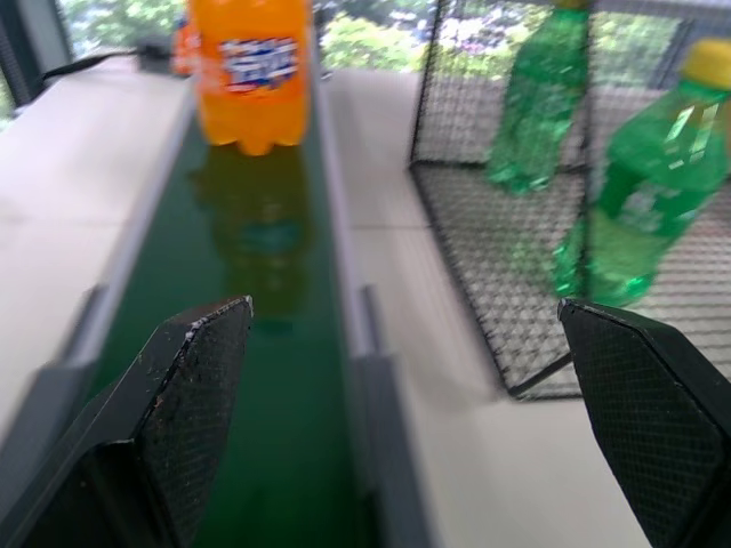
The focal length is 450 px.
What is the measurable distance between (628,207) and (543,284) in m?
0.08

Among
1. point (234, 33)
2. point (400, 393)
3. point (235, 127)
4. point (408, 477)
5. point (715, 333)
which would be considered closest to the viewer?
point (408, 477)

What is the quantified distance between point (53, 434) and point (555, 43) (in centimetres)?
37.1

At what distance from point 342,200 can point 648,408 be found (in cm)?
18.1

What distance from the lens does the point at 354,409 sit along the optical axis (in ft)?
0.46

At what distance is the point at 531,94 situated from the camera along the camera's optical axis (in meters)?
0.34

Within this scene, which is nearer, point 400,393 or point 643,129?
point 400,393

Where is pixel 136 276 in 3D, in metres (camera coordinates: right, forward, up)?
(-0.090, 0.177, -0.001)

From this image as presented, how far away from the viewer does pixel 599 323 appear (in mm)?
85

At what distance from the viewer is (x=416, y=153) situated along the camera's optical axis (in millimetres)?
399

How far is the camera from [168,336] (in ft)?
0.23

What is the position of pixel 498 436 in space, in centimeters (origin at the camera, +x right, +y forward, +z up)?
(6.4, 21.3, -7.8)

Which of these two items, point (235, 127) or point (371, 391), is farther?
point (235, 127)

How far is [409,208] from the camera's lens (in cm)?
35.8

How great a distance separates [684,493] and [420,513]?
0.229ft

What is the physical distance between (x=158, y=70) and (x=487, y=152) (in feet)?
1.24

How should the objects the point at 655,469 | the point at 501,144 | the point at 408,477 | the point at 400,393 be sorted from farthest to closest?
the point at 501,144 → the point at 400,393 → the point at 408,477 → the point at 655,469

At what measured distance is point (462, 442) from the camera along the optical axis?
20.9cm

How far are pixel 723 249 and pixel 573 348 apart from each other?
358mm

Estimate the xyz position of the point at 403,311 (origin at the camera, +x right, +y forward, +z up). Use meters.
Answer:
(0.024, 0.273, -0.022)

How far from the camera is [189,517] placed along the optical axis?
6.6 cm

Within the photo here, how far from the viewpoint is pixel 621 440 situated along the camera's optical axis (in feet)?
0.25

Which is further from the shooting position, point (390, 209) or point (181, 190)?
point (390, 209)
